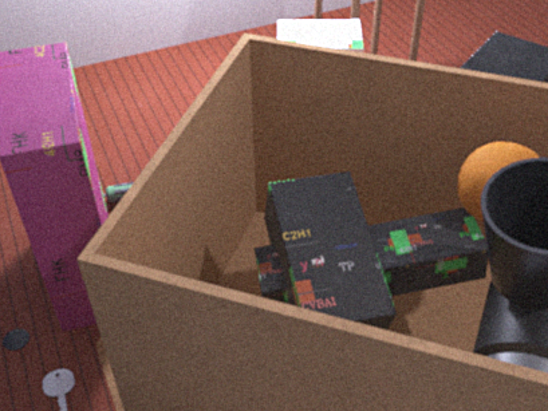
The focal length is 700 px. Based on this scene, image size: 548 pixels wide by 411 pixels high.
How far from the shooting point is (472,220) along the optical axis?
586 millimetres

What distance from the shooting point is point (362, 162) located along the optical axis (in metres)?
0.699

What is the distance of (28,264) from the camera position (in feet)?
2.441

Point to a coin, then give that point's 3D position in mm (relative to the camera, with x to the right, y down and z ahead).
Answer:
[16,339], at (-247, 129, 670)

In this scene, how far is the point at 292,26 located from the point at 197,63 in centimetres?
27.6

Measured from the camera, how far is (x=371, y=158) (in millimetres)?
692

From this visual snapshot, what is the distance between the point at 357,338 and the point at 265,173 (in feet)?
1.209

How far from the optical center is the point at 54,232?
1.946ft

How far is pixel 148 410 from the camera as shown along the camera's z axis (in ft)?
1.832

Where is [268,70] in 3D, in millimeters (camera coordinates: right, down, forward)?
(-5, -127, 664)

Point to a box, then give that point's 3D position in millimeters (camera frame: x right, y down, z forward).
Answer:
(50, 170), at (-175, -27, 551)

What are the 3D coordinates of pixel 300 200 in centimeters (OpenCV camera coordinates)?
(2.2, -0.4, 57.4)

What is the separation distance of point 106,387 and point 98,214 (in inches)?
6.36

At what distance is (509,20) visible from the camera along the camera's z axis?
1.112m

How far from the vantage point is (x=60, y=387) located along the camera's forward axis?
2.061 feet

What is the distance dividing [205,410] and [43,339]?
0.226 m
